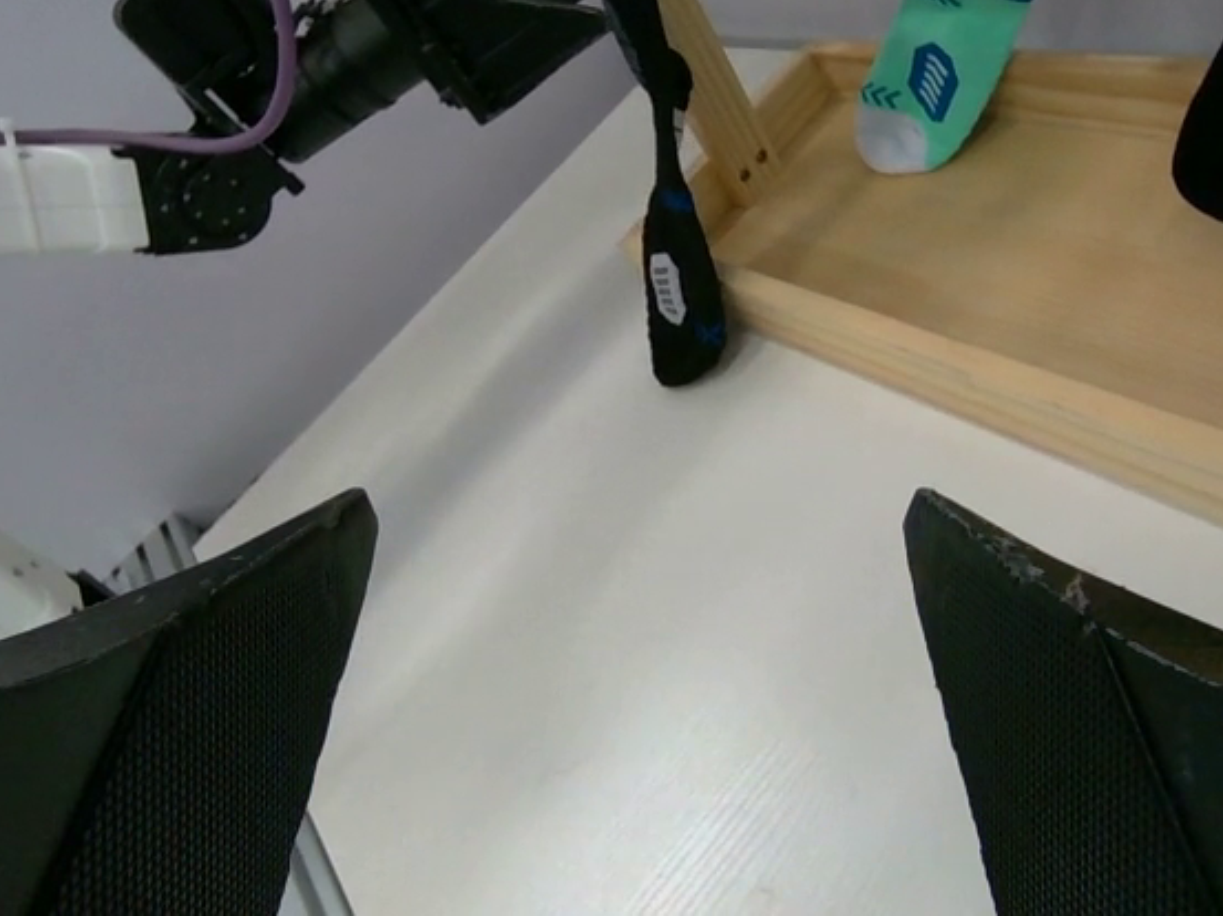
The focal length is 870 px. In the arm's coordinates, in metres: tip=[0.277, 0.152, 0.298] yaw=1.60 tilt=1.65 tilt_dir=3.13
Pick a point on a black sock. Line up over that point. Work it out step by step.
Black sock: at (686, 317)
Where the gripper would land: (986, 913)
Offset right in the image ≈ -0.087 m
Offset up in the image ≈ 0.334 m
Image right, in the arm's axes = (cos(yaw), sin(yaw)) = (cos(1.60), sin(1.60)) = (-0.029, 1.000)
Image up, in the arm's axes = (-sin(yaw), cos(yaw)) = (-1.000, -0.029)
Move = offset right × image right + offset up × image up = -0.087 × (-0.029, 1.000) + 0.334 × (-1.000, -0.029) = (-0.331, -0.097) m
Goal = tip + move = (0.277, 0.152) + (-0.331, -0.097) = (-0.054, 0.055) m
Length of the move = √((-0.331)² + (-0.097)²) = 0.345 m
Lined up already (within 0.02 m)? 0.345 ≥ 0.02, so no
